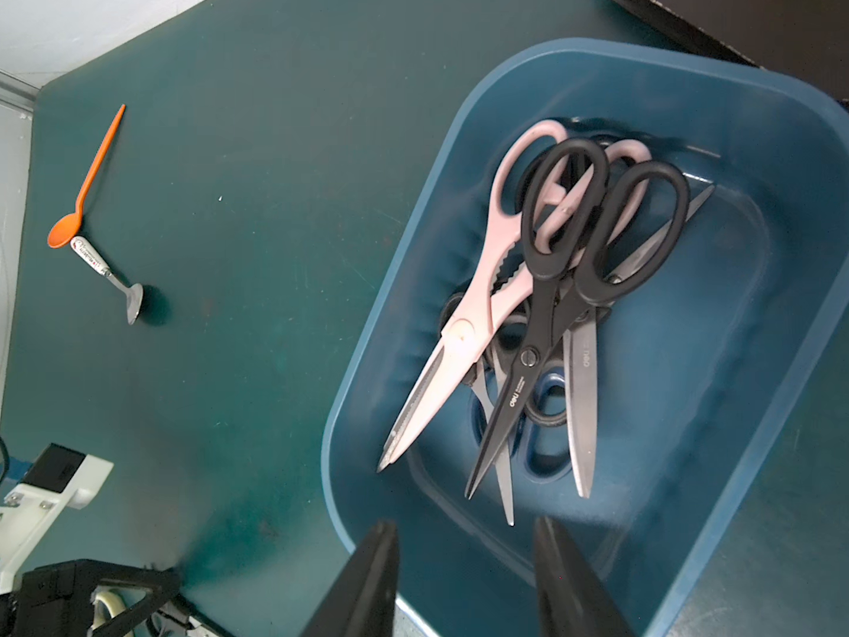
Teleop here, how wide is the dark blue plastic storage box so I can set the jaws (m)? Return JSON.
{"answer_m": 0.166}
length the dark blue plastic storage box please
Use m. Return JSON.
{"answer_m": 0.245}
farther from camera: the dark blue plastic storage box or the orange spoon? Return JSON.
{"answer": "orange spoon"}
